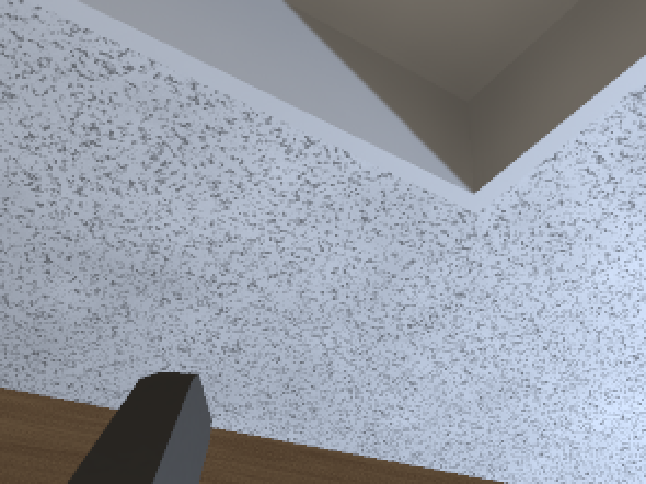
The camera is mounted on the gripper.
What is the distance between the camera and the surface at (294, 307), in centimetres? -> Approximately 37.5 centimetres.
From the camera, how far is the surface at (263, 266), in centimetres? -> 35.3 centimetres from the camera.
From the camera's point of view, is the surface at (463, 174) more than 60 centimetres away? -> No.
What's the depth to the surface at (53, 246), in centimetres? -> I'd estimate 34.9 centimetres.
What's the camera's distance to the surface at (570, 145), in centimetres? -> 29.1 centimetres or so.
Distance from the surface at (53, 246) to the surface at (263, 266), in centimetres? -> Straight line: 7.4 centimetres.
